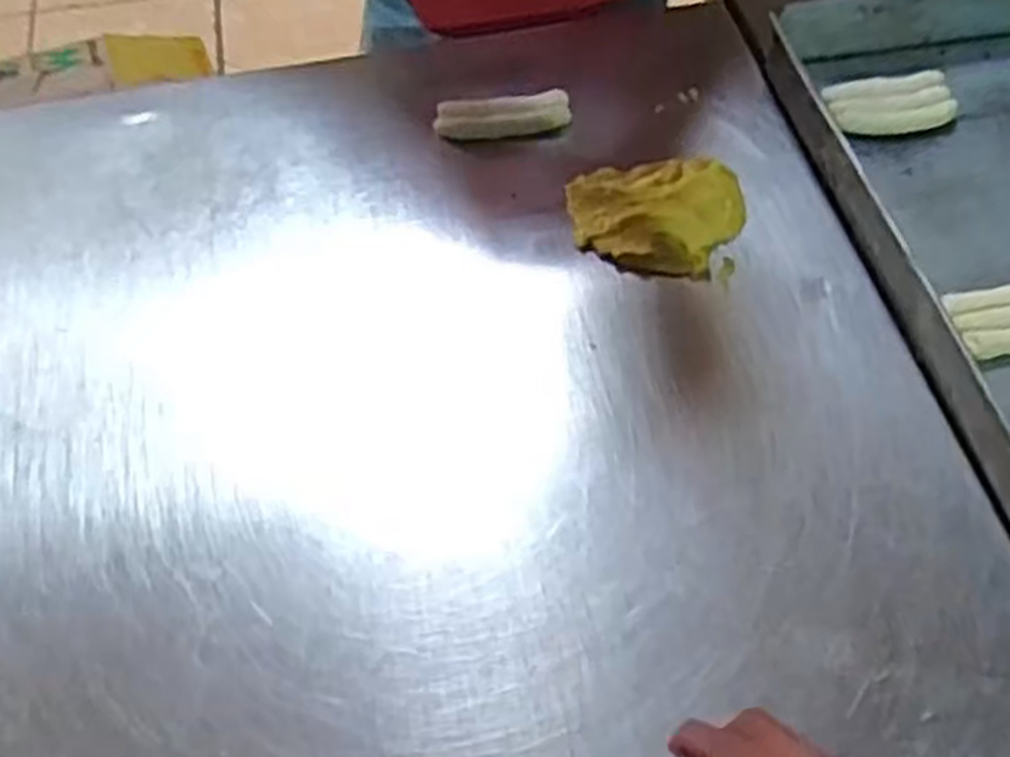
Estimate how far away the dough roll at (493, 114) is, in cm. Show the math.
Endpoints: (432, 125), (571, 110)
Actual size ~ 11.6 cm
Size in the image = sqrt((571 - 432)**2 + (125 - 110)**2) = 140 px
Focal length ~ 1030 px
Distance = focal length * actual size / size in the image = 1030 * 11.6 / 140 = 85.3 cm
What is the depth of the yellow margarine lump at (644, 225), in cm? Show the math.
Endpoints: (567, 212), (746, 212)
Actual size ~ 13.7 cm
Size in the image = 746 - 567 = 179 px
Distance = focal length * actual size / size in the image = 1030 * 13.7 / 179 = 78.8 cm
